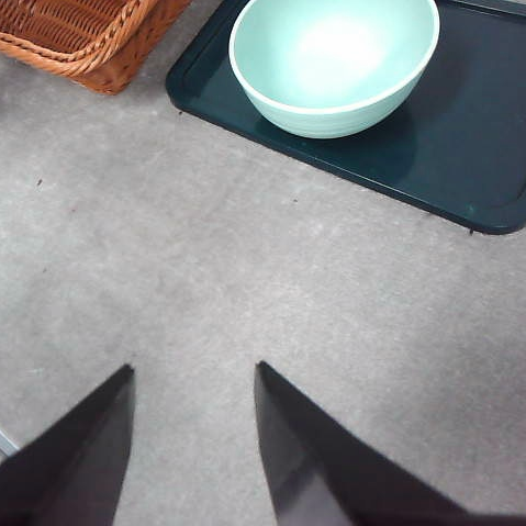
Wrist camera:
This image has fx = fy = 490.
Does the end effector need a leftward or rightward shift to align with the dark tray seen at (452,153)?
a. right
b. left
a
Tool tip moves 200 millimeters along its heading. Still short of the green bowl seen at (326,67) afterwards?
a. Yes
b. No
a
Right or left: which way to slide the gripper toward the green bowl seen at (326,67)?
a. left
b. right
b
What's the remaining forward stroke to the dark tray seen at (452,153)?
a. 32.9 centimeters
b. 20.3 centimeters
b
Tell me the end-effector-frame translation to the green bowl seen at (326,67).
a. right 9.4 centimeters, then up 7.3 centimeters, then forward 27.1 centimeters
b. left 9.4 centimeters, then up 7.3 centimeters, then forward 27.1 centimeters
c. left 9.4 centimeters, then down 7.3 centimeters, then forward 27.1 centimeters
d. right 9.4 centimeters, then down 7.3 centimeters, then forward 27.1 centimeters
a
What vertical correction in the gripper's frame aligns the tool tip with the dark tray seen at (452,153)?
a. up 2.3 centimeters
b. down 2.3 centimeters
a
